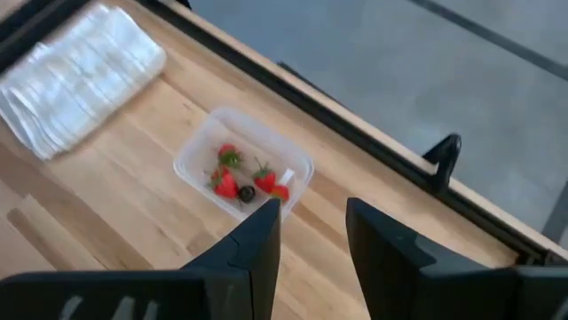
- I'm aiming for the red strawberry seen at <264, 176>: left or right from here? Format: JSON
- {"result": "left"}
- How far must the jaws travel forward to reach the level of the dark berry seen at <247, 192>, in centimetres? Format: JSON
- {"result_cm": 29.0}
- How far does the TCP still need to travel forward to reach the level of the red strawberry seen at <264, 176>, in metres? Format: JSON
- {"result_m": 0.301}
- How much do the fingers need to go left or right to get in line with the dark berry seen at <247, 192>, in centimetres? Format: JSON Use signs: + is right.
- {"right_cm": -7.3}
